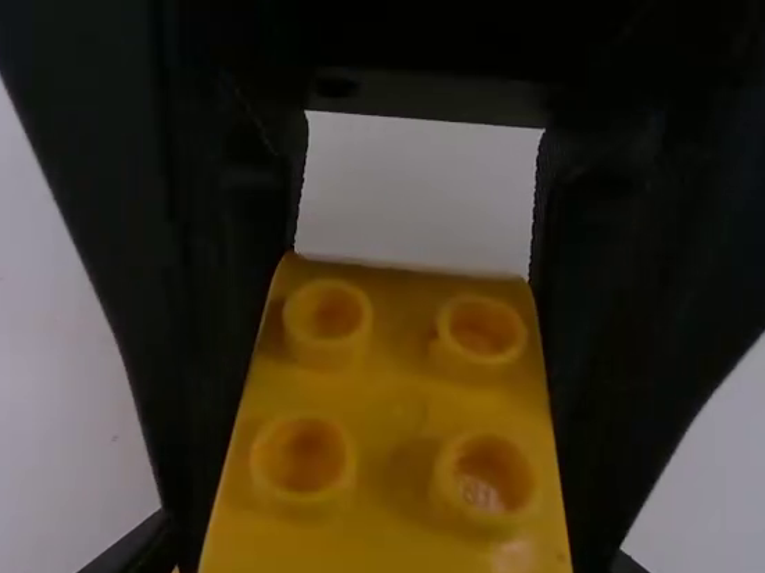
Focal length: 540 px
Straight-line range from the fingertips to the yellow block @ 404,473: 4.6 centimetres.
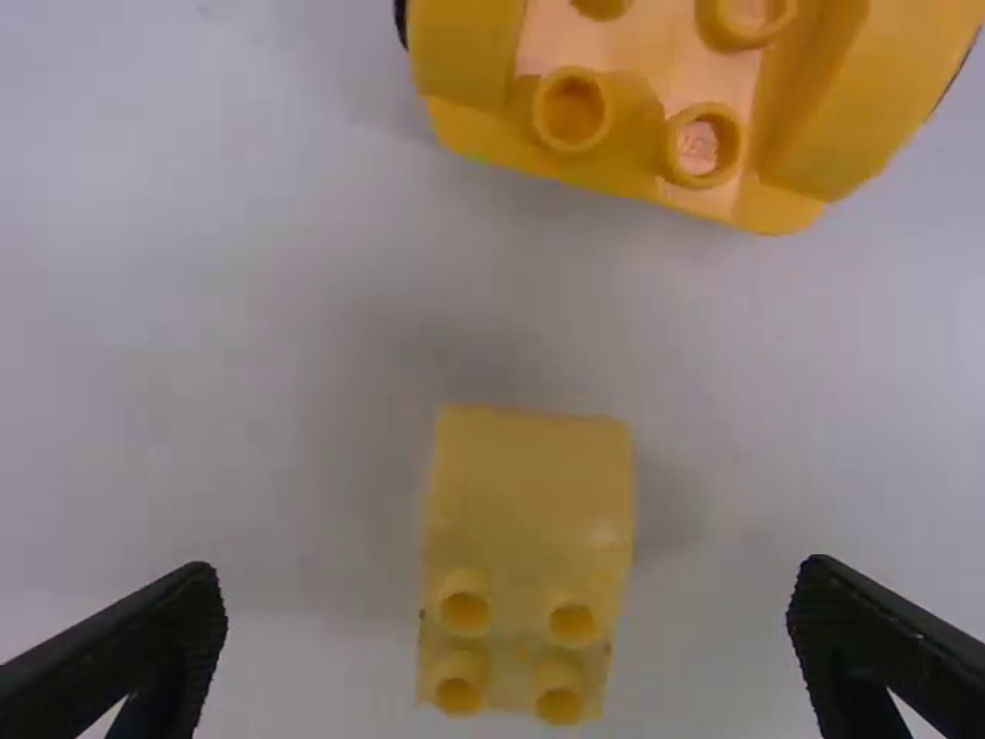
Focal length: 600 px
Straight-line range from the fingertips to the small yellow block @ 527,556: 1.3 centimetres.
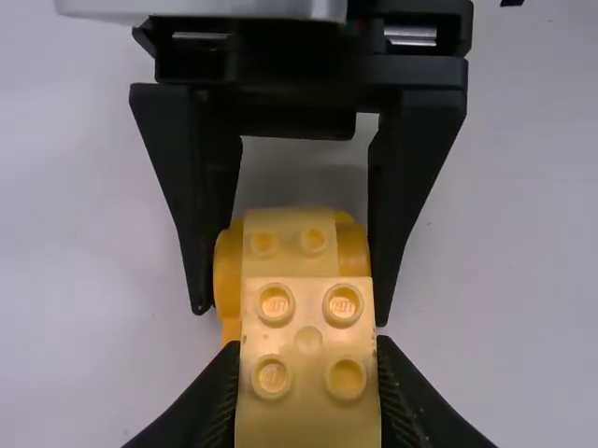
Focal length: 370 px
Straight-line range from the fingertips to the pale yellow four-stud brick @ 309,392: 1.3 centimetres.
